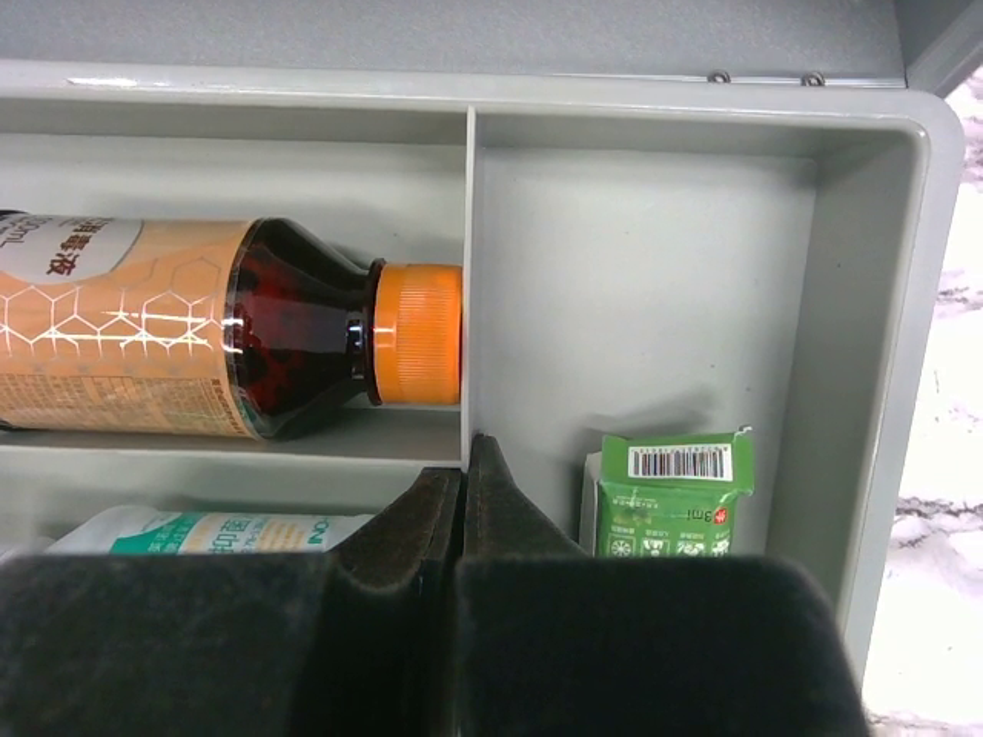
Looking at this photo, what's the depth of the white bottle at (125, 530) (inches)? Roughly is fine.
Answer: Approximately 5 inches
1.3 inches of clearance, enough for the orange cap at (418, 298)? Answer yes or no.
Answer: Yes
longest dimension the orange cap at (418, 298)
I need it in inches. Roughly is fine.
Answer: Approximately 1 inch
